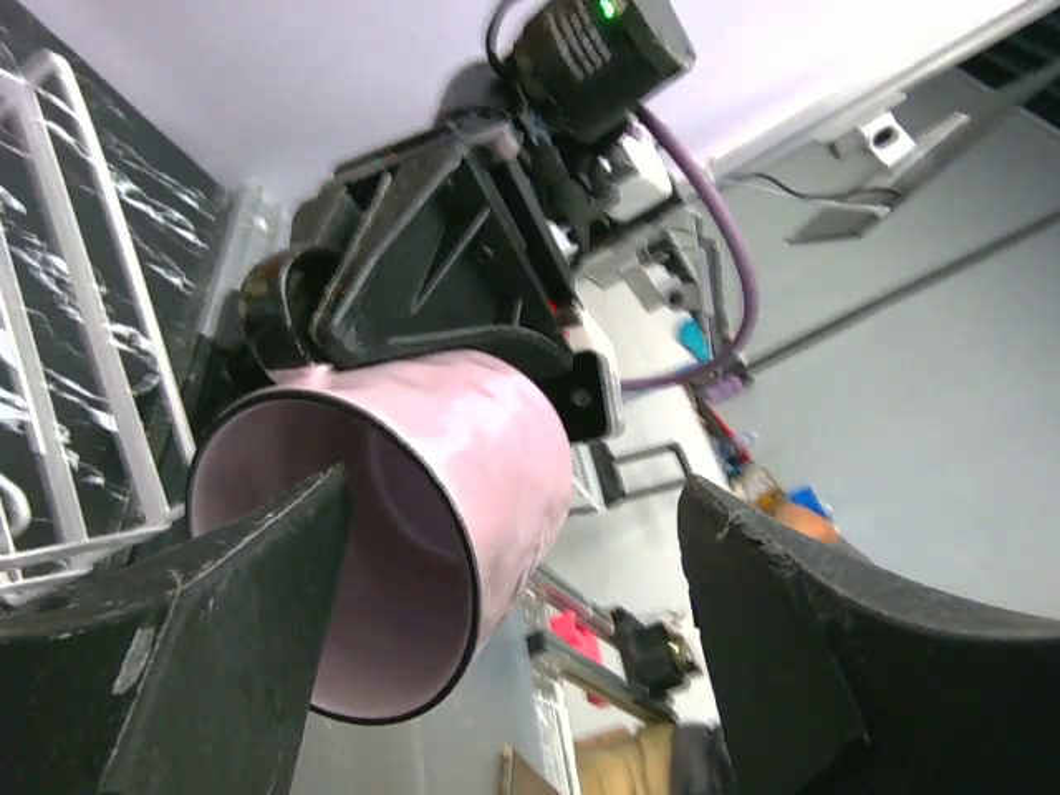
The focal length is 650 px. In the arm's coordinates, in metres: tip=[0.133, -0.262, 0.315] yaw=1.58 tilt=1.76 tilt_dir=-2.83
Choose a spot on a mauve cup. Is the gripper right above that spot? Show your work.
Mauve cup: at (451, 443)
Spot straight below the gripper: (484, 497)
Gap right in the picture: about -0.013 m
Gap up in the picture: about 0.007 m
Picture right, in the arm's axes = (cos(yaw), sin(yaw)) = (cos(1.58), sin(1.58)) = (-0.009, 1.000)
Picture up, in the arm's axes = (-sin(yaw), cos(yaw)) = (-1.000, -0.009)
Move = gap right * picture right + gap up * picture up = -0.013 * (-0.009, 1.000) + 0.007 * (-1.000, -0.009) = (-0.007, -0.013) m
Goal = tip + move = (0.133, -0.262) + (-0.007, -0.013) = (0.126, -0.275) m
Length of the move = sqrt((-0.007)^2 + (-0.013)^2) = 0.015 m
Lined up (within 0.02 m)? 0.015 < 0.02, so yes
